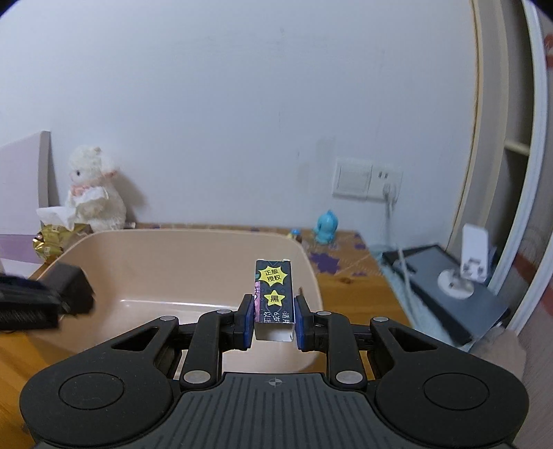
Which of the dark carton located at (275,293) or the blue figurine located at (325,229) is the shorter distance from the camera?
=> The dark carton.
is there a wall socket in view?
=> Yes, on the back wall.
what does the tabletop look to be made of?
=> It looks like wood.
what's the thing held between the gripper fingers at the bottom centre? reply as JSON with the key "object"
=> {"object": "small dark box with yellow stars on it"}
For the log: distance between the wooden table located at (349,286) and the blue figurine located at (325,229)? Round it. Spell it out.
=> Sixteen centimetres.
